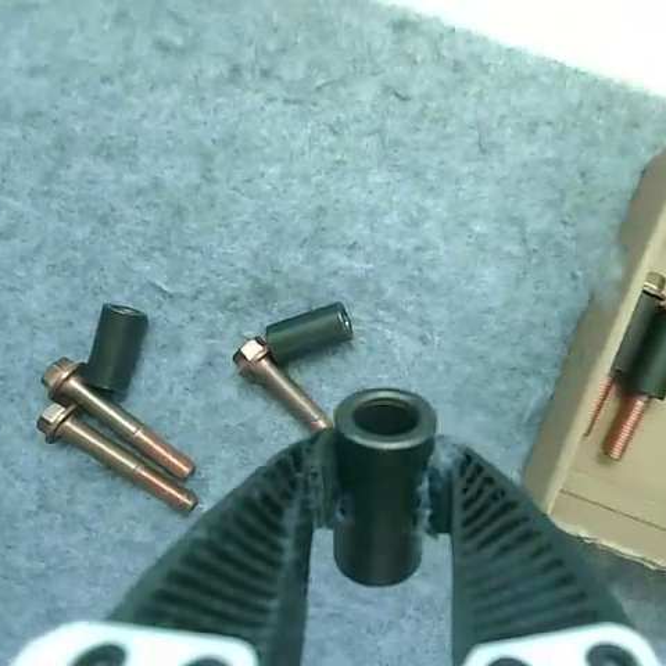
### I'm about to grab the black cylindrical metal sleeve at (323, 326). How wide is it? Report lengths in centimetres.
1.7 centimetres.

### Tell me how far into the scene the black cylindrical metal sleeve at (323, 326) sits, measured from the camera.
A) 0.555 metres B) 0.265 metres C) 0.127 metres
B

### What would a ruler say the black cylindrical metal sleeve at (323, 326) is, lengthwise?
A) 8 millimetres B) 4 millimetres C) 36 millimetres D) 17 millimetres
C

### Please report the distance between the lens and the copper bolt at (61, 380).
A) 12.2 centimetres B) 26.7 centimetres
B

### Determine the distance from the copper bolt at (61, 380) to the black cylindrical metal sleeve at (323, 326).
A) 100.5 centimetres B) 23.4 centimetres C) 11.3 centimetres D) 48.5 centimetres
C

